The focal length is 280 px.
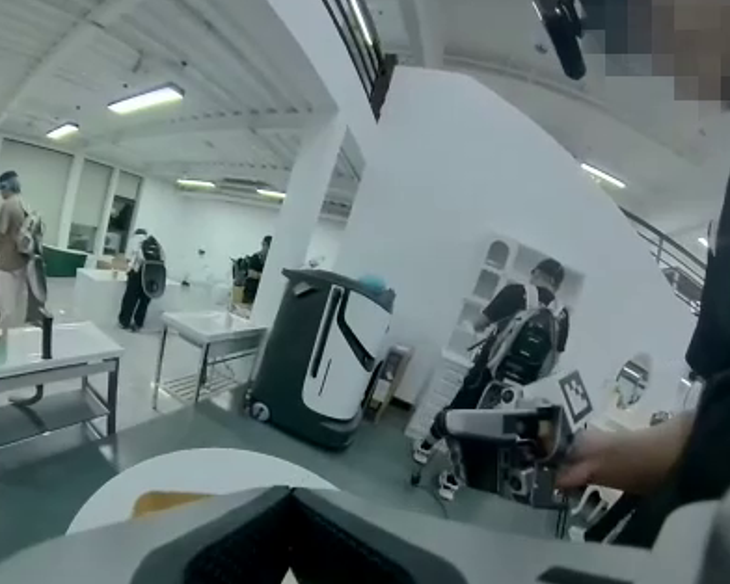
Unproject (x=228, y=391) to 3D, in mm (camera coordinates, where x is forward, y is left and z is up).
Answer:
(1804, 992, -721)

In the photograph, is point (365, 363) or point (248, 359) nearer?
point (365, 363)

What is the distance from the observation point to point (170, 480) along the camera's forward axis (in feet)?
1.03

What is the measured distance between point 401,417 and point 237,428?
1618 mm

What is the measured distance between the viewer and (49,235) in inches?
126.83

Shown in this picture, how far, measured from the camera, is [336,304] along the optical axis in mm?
1598

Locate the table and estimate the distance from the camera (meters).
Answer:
(250, 469), 0.428 meters

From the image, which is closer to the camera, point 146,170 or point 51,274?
point 51,274

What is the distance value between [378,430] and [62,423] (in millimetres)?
2107

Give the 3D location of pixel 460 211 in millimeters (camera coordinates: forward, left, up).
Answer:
(2727, -899, 759)

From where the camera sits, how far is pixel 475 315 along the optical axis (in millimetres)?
2526

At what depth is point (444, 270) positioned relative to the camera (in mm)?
2700

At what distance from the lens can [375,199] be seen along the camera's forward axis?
2.95 m

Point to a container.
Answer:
[175,501]

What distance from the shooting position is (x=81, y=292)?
248.4 centimetres

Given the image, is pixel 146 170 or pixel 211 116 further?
pixel 146 170

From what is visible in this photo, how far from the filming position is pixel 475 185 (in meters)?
2.72

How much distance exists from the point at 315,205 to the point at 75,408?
210.3 centimetres

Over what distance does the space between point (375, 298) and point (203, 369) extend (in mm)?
1131
